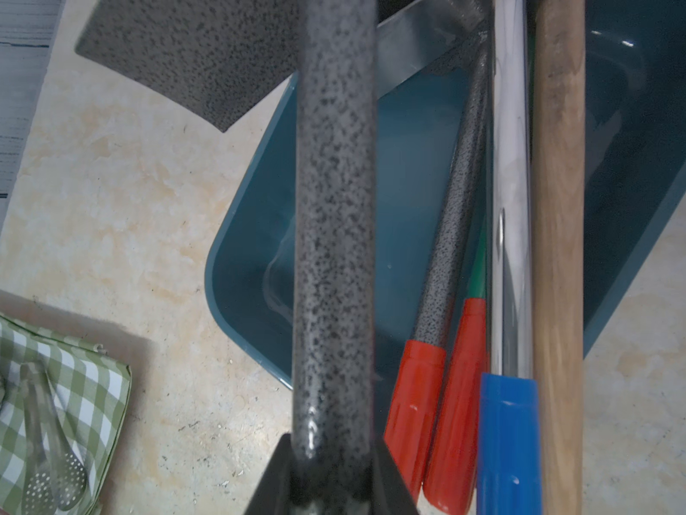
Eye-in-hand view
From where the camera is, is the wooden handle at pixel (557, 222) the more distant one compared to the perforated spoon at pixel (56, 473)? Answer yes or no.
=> no
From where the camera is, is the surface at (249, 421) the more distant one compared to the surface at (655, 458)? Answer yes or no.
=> yes
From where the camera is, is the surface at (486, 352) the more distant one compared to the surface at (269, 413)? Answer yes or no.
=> no
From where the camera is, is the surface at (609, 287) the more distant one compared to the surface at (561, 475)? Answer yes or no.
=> yes
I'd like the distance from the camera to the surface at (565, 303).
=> 15.4 cm
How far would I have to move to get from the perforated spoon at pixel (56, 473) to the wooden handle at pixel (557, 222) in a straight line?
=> 52.0 cm
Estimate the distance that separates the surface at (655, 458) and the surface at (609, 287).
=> 14.2 cm
